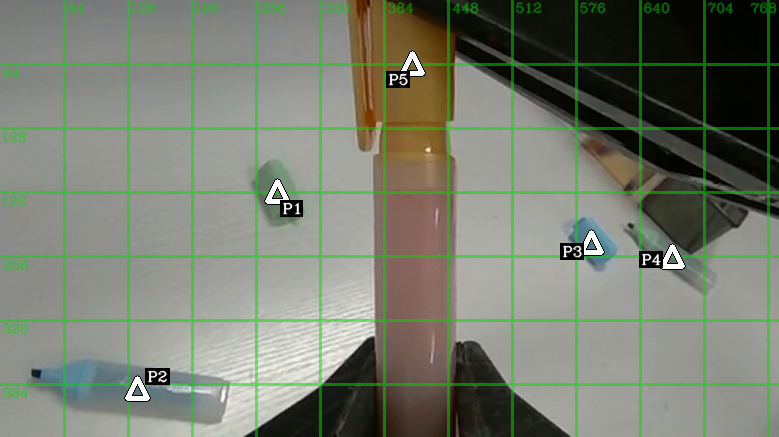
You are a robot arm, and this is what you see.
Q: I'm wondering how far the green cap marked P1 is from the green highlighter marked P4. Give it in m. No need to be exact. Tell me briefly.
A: It's about 0.38 metres.
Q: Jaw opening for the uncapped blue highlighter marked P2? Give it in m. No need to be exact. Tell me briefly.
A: It measures about 0.03 metres.
